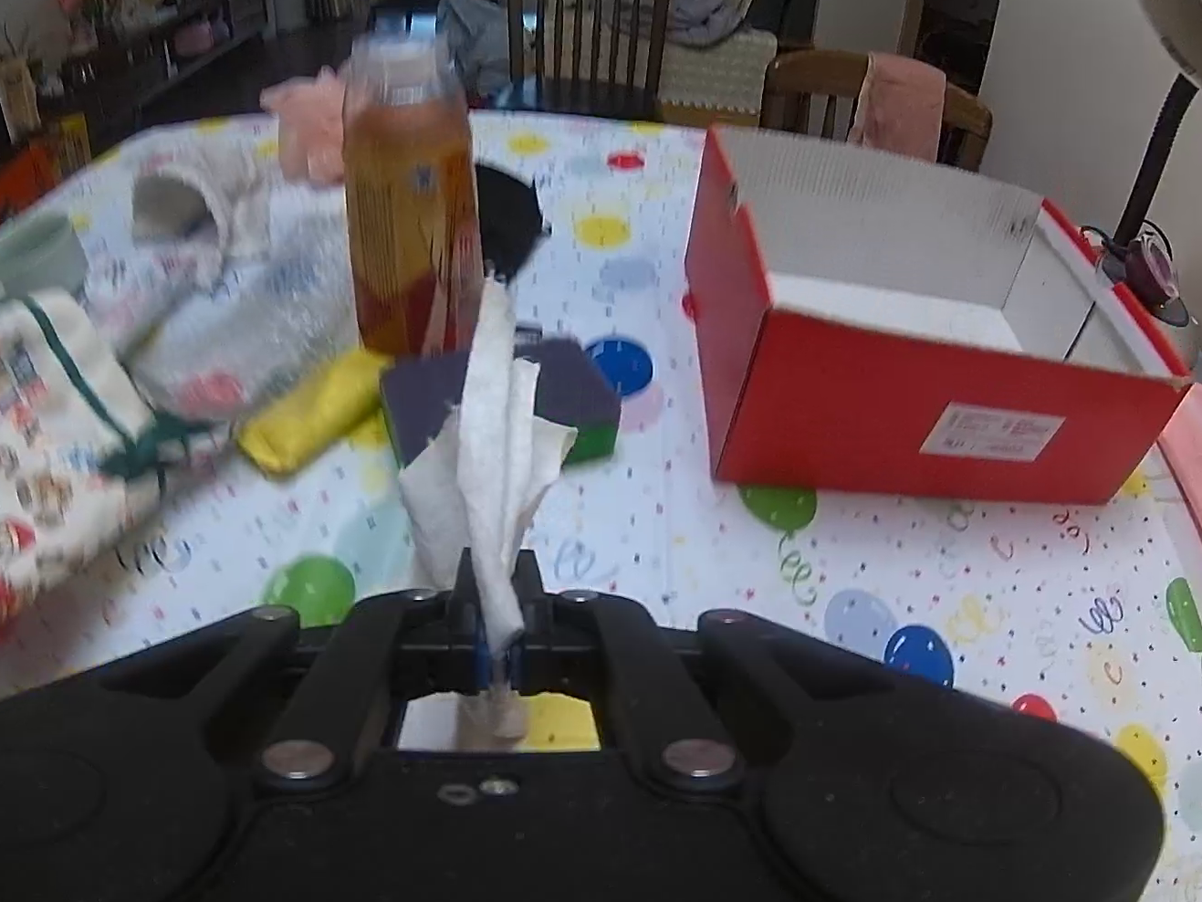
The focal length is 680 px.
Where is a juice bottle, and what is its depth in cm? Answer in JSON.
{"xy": [406, 121], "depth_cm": 27.8}
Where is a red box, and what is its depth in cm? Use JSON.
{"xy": [1029, 385], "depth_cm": 23.6}
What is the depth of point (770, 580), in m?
0.282
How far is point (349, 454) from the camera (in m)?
0.340
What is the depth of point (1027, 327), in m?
0.392
